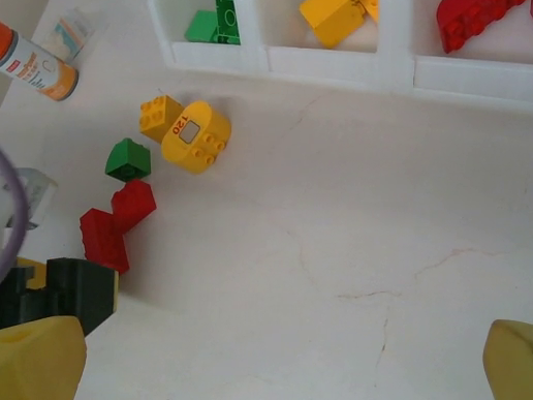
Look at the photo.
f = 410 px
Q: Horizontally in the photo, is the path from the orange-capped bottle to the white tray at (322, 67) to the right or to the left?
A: right
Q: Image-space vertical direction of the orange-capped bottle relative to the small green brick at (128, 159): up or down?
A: up
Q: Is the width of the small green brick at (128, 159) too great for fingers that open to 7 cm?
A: nope
